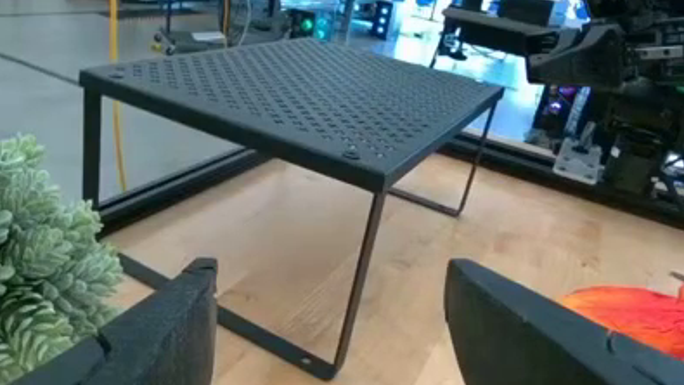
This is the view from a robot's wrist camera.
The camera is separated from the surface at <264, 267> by 427 mm.
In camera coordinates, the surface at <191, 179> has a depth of 513 mm.
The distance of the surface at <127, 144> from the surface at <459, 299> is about 2881 mm.
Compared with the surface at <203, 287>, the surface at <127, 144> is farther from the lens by 2653 mm.
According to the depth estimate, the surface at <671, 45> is 519 mm from the camera.
